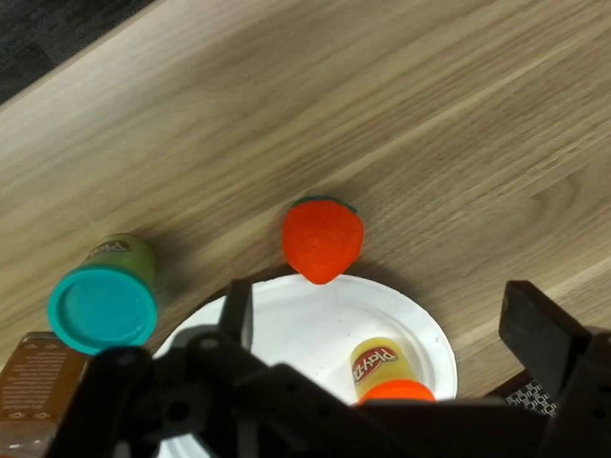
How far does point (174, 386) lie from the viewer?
109 mm

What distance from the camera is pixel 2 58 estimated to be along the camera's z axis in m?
1.143

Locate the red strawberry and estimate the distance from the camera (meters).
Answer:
[321,240], 0.242 meters

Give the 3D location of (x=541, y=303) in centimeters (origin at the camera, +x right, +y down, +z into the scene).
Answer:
(6.9, 2.2, 13.9)

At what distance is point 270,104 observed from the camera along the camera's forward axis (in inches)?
9.86

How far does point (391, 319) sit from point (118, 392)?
0.232 metres

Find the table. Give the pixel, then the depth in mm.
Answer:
[487,95], 269 mm

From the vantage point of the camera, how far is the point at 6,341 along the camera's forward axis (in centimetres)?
28.2

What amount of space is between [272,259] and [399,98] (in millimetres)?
120

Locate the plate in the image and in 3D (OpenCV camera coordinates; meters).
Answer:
(301, 331), at (-0.003, 0.069, 0.314)

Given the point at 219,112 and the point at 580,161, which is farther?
the point at 580,161

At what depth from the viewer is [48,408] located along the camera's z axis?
23.0 centimetres

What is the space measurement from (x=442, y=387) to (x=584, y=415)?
0.867 feet

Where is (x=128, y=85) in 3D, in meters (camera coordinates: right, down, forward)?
(-0.090, -0.073, 0.235)

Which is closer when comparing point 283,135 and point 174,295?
point 283,135

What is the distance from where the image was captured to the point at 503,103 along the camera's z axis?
0.893 feet

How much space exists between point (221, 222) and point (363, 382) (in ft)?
0.439

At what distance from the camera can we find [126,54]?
229mm

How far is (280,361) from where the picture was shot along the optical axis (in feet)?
1.057
